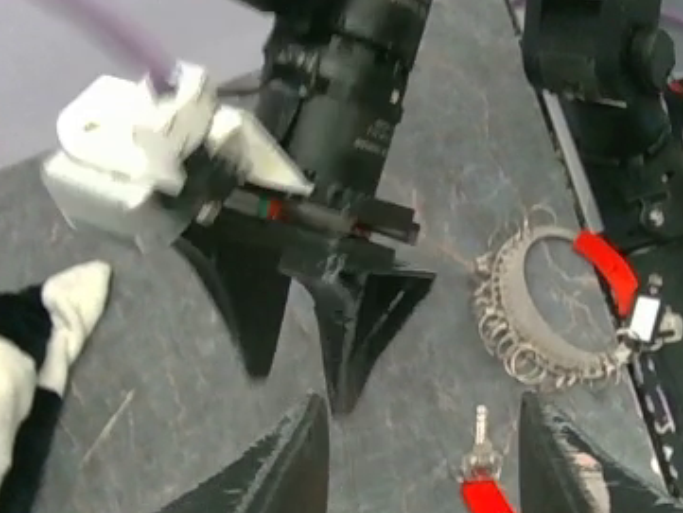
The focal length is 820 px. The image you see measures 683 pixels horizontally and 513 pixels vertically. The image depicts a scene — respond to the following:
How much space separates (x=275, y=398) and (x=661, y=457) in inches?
10.76

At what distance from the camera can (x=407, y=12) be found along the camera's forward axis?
320mm

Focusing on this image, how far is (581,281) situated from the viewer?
550 mm

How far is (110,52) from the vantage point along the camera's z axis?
881mm

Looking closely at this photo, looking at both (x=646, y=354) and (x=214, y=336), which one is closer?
(x=646, y=354)

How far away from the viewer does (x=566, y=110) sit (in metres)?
0.65

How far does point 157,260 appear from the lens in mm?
741

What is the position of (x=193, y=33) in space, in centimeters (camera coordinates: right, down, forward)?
(-14.7, -22.6, 86.8)

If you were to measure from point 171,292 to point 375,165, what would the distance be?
41.5 centimetres

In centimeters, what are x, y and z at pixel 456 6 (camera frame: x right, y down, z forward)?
(11.2, -23.8, 79.0)

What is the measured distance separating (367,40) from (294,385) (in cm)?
33.7

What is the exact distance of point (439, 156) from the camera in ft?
2.23

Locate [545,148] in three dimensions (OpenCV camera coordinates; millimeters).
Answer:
(161, -84, 636)

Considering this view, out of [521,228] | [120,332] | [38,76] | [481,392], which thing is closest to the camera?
[481,392]

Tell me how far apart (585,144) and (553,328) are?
0.14 metres

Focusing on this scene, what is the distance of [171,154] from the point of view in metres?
0.25

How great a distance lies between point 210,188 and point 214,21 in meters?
0.65

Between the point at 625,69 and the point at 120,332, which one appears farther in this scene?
the point at 120,332

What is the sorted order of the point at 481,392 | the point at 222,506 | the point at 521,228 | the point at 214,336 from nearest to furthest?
the point at 222,506
the point at 481,392
the point at 521,228
the point at 214,336

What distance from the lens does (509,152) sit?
0.65 meters

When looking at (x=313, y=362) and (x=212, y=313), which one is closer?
(x=313, y=362)

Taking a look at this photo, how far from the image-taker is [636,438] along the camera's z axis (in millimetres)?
470

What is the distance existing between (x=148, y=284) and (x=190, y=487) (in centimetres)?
20.8
